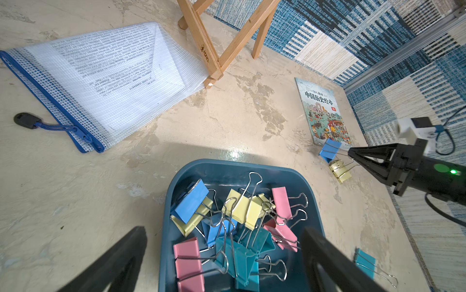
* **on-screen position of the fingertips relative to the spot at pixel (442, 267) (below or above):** Above.
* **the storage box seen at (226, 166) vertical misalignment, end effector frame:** Down 39 mm.
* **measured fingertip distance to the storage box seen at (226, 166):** 125 mm.
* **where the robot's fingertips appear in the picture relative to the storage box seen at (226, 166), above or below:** Below.
